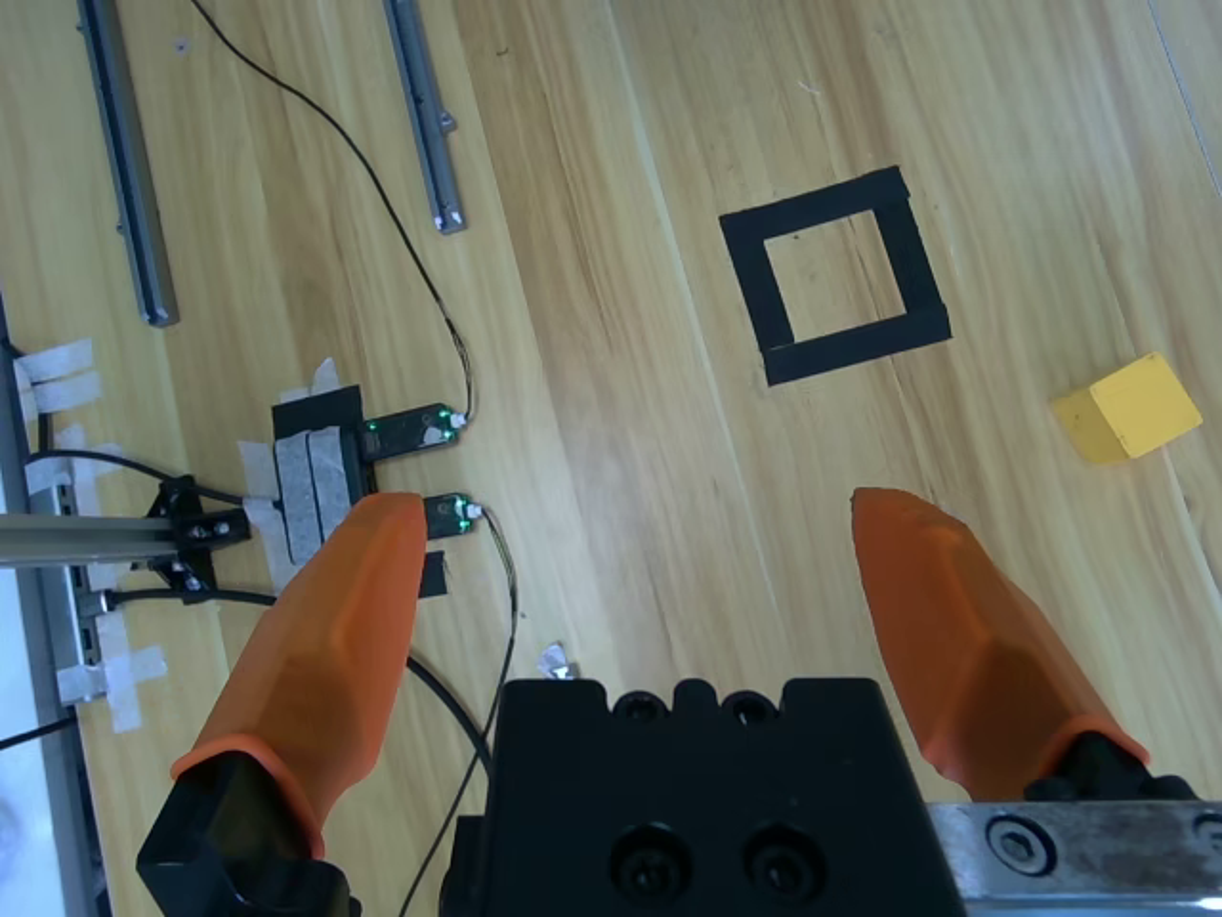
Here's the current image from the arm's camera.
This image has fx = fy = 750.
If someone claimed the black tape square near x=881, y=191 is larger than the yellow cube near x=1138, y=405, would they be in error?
no
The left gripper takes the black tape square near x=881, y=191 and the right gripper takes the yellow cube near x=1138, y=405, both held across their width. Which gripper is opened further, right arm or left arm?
left arm
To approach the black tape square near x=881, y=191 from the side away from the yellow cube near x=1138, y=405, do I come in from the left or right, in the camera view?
left
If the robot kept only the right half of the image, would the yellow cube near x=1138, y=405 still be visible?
yes
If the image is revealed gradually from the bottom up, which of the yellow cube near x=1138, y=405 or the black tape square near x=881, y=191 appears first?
the yellow cube
